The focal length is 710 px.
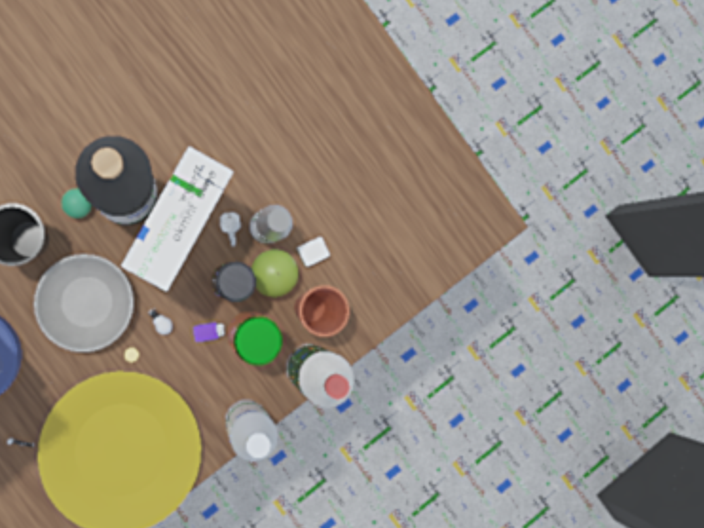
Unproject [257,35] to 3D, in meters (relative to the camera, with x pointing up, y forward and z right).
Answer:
(0.350, 1.055, -0.145)

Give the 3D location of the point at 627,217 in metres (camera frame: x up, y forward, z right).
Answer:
(0.130, 2.049, 0.742)

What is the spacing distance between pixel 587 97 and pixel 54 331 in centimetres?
170.8

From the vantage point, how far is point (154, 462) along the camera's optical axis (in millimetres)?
1005

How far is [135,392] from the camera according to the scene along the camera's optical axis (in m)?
0.992

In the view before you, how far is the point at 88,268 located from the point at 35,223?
0.335ft

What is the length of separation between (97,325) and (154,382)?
4.59 inches

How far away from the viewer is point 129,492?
99.5 centimetres

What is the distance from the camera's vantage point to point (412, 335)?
1992 mm

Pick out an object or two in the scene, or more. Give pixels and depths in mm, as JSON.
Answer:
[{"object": "bottle", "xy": [116, 179], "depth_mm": 729}, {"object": "can", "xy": [234, 282], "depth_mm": 908}, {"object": "cup", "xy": [14, 234], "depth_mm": 959}]

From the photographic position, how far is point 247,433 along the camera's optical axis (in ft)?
2.995

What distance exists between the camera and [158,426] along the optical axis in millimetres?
1007

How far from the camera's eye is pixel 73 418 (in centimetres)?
97.1

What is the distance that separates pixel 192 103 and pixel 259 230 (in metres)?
0.238

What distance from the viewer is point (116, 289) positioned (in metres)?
0.986
